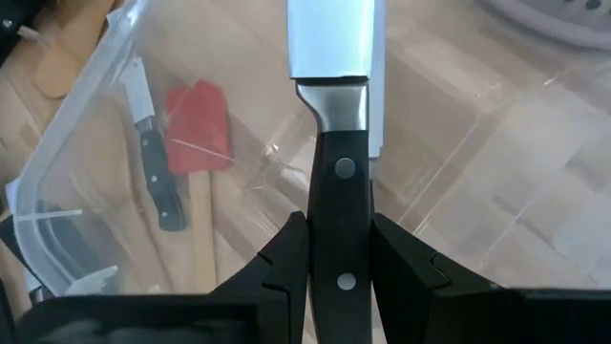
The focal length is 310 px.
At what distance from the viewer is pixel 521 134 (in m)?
0.22

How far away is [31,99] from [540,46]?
0.51m

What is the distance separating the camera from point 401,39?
0.811 ft

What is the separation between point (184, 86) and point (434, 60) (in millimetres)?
227

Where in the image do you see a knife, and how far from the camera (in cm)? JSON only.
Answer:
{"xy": [336, 143], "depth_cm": 8.9}

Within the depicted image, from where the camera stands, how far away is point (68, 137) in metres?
0.33

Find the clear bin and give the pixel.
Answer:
(86,143)

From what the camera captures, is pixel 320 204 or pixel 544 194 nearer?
pixel 320 204

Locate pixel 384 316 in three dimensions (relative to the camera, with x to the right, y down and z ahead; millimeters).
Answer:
(20, 40, 84)

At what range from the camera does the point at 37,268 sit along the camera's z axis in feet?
0.94

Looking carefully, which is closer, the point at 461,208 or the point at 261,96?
the point at 461,208

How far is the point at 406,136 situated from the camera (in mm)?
241

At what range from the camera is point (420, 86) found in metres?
0.24

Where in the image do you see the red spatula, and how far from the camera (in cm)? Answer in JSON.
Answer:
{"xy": [199, 114], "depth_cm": 29.0}

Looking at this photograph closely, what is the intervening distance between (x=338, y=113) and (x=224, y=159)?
0.688ft

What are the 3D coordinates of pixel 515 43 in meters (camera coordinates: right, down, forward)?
(0.151, -0.094, 0.225)

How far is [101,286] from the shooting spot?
0.986ft

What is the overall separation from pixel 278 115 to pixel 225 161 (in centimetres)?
6.4

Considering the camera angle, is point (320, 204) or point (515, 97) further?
point (515, 97)

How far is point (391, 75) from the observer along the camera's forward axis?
0.810 feet
